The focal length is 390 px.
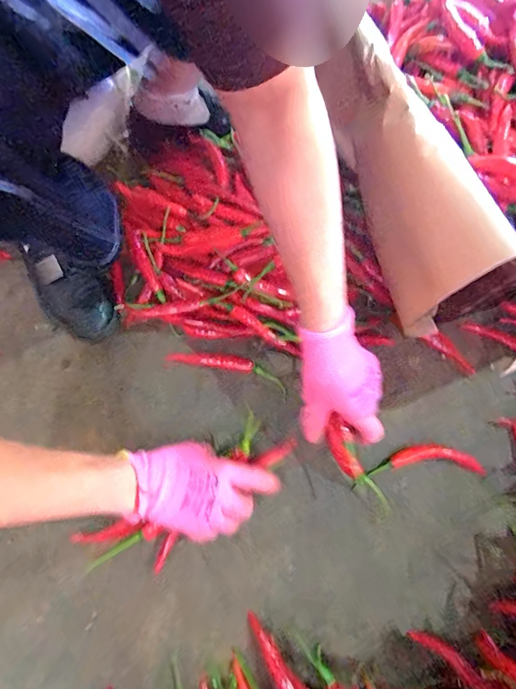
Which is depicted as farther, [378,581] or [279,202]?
[378,581]

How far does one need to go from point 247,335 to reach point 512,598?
0.410 m

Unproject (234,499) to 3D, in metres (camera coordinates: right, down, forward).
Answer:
(-0.026, 0.167, 0.424)

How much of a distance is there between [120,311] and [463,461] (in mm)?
484

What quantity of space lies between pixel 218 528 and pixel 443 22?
2.106 ft

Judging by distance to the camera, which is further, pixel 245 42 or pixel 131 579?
pixel 131 579

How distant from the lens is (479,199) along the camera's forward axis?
0.355 metres

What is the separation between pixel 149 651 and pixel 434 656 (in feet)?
0.991

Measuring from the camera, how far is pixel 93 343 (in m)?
0.543

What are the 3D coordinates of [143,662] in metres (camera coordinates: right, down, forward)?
(-0.124, 0.345, 0.426)

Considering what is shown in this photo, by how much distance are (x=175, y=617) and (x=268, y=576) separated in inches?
4.45

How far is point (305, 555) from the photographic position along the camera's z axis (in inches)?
17.96

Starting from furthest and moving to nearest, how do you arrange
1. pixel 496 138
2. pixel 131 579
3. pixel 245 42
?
pixel 131 579
pixel 496 138
pixel 245 42

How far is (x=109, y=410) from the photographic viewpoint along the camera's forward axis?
515mm

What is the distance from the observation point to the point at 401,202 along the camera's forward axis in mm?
419

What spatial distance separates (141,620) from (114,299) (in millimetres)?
391

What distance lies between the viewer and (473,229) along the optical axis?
14.10 inches

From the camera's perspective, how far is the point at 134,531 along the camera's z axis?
1.499ft

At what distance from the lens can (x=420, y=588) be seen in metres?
0.438

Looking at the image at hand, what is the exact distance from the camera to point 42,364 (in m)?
0.538

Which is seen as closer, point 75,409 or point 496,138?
point 496,138

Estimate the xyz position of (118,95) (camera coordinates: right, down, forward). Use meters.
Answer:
(-0.206, -0.368, 0.582)

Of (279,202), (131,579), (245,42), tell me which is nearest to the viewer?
(245,42)
